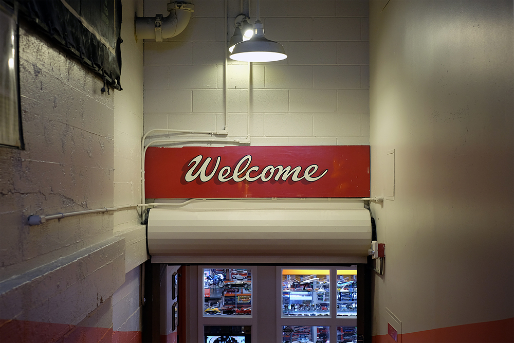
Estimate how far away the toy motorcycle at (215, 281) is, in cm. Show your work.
Edge pixels: (207, 280), (223, 280)
True size ≈ 30.8 cm
Size in the image = 223 - 207 = 16 px
Focal length ≈ 420 px
Distance = focal length · true size / size in the image = 420 · 30.8 / 16 = 808.5 cm
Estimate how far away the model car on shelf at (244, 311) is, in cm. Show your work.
Edge pixels: (234, 310), (251, 310)
True size ≈ 30.3 cm
Size in the image = 251 - 234 = 17 px
Distance = focal length · true size / size in the image = 420 · 30.3 / 17 = 748.6 cm
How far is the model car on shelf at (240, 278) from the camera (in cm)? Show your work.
Edge pixels: (232, 277), (247, 277)
True size ≈ 27.3 cm
Size in the image = 247 - 232 = 15 px
Distance = focal length · true size / size in the image = 420 · 27.3 / 15 = 764.4 cm
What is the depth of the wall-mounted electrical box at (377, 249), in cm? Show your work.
Edge pixels: (376, 241), (376, 259)
True size ≈ 15.4 cm
Size in the image = 259 - 241 = 18 px
Distance = focal length · true size / size in the image = 420 · 15.4 / 18 = 359.3 cm
